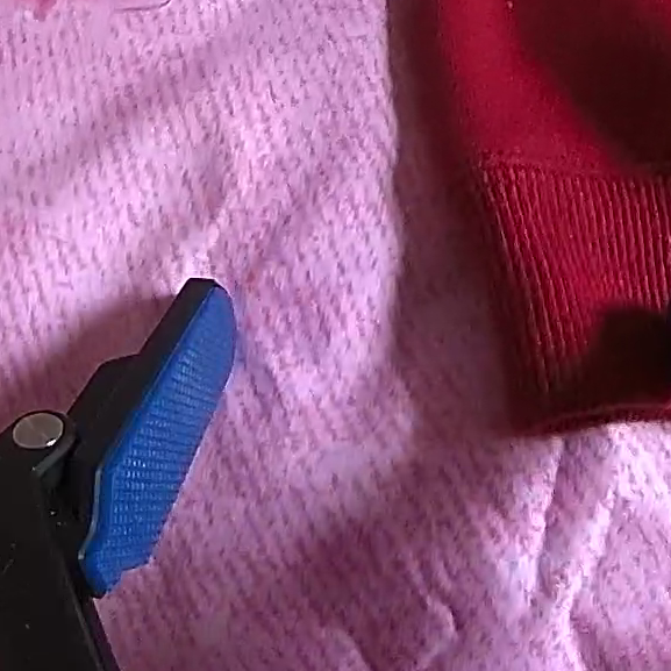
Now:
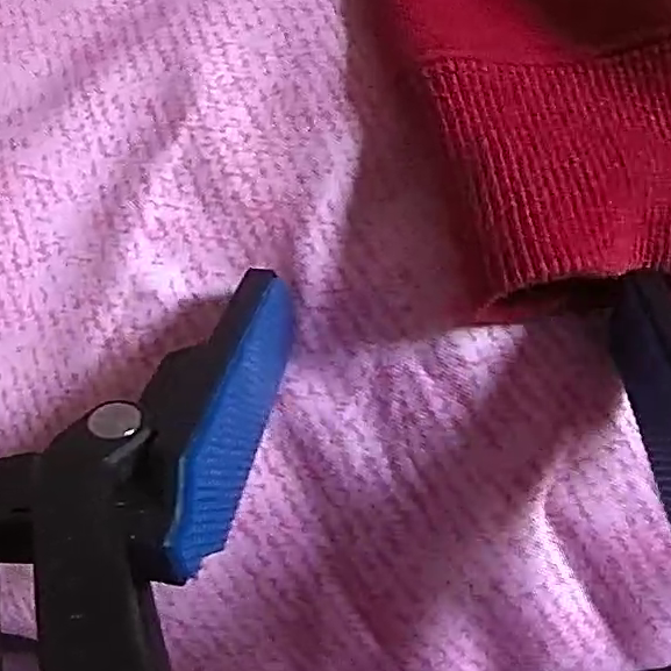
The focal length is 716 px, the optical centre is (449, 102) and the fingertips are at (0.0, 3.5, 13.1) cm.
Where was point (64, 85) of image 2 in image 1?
[92, 139]
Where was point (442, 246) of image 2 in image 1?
[485, 353]
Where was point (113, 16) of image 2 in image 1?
[148, 68]
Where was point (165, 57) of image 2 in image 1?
[205, 126]
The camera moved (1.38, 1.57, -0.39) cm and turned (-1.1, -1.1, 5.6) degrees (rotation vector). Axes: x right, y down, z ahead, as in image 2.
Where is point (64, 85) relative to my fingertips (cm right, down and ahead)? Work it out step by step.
Same point in image 1: (92, 139)
Lens distortion: too large to triangulate
Depth ≈ 13.7 cm
Right of the camera ≈ -8.2 cm
Down from the camera ≈ -0.4 cm
From the fingertips = (right, down, depth) - fingertips = (-8.2, -0.4, 13.7) - (0.0, 3.5, 13.1) = (-8.2, -3.9, 0.6) cm
Would the fingertips close on that exact spot? no
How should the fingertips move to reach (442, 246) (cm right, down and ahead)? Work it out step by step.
Same point in image 1: (485, 353)
Lens distortion: too large to triangulate
Depth ≈ 12.1 cm
Right of the camera = (x - centre x) · depth / focal length = (442 - 449) · 12.1 / 716 = -0.1 cm
Down from the camera = (y - centre y) · depth / focal length = (246 - 102) · 12.1 / 716 = 2.4 cm
From the fingertips = (right, down, depth) - fingertips = (-0.1, 2.4, 12.1) - (0.0, 3.5, 13.1) = (-0.1, -1.1, -1.0) cm
Would the fingertips close on that exact spot? maybe
